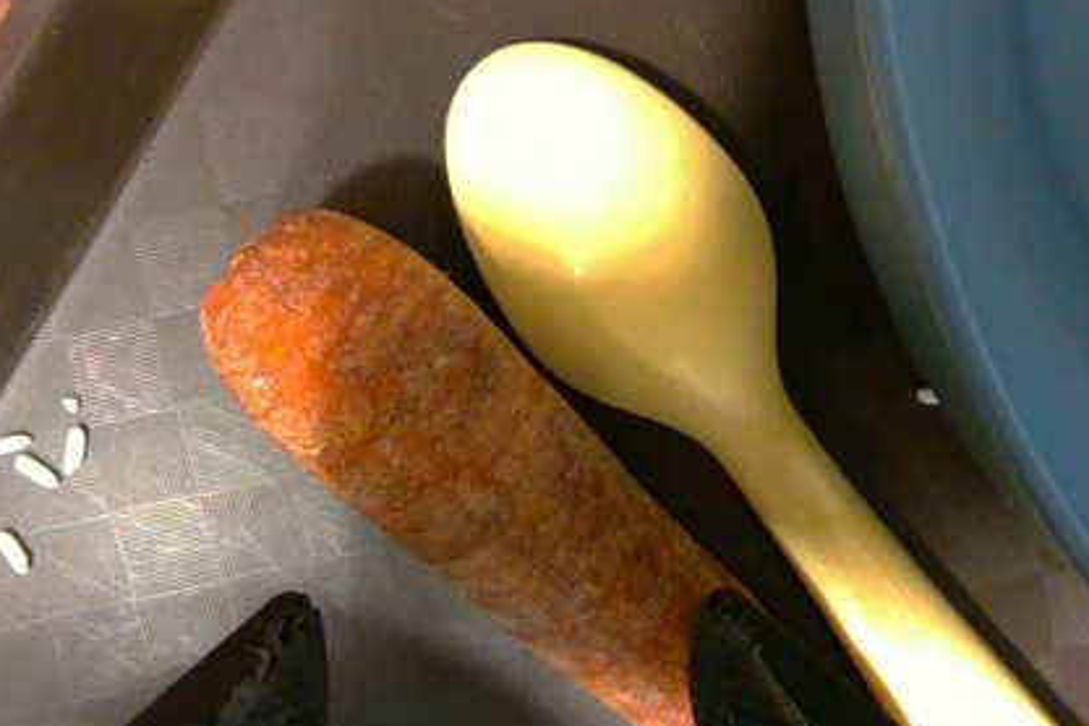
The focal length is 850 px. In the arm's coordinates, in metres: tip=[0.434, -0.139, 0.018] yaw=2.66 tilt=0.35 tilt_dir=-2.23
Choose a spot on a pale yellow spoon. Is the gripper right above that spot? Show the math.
Pale yellow spoon: at (609, 210)
Going straight down, the gripper lands at: (488, 638)
Error right in the image ≈ 0.014 m
Error up in the image ≈ 0.048 m
Image right, in the arm's axes = (cos(yaw), sin(yaw)) = (cos(2.66), sin(2.66)) = (-0.886, 0.463)
Image up, in the arm's axes = (-sin(yaw), cos(yaw)) = (-0.463, -0.886)
Move = error right · image right + error up · image up = 0.014 · (-0.886, 0.463) + 0.048 · (-0.463, -0.886) = (-0.035, -0.036) m
Target = tip + move = (0.434, -0.139) + (-0.035, -0.036) = (0.399, -0.175) m
Length of the move = √((-0.035)² + (-0.036)²) = 0.050 m
Lined up (within 0.02 m)? 0.050 ≥ 0.02, so no
